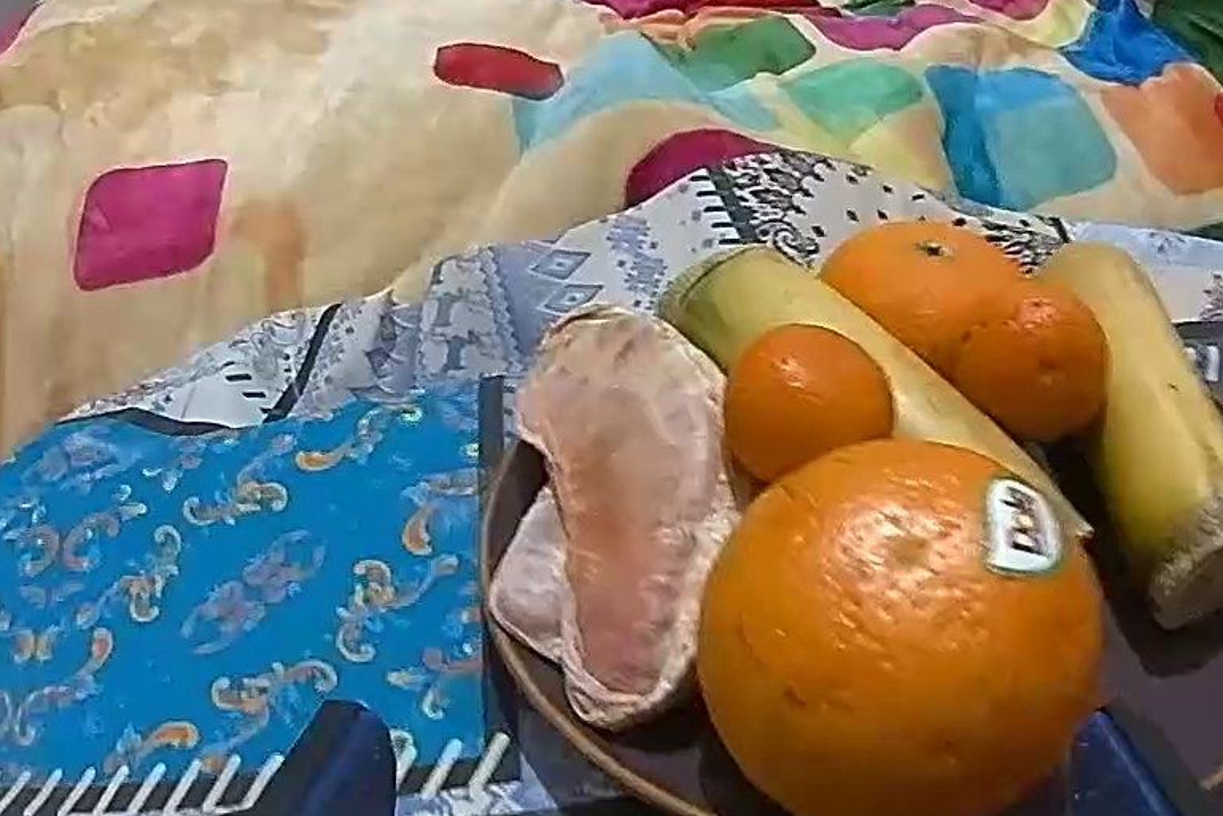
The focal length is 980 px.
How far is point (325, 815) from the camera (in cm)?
8.8
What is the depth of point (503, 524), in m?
0.22
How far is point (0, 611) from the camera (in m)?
0.21
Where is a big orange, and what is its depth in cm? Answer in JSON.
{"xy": [904, 614], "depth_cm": 13.4}
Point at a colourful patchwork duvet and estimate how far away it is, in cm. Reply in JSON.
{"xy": [215, 140], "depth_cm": 48.3}
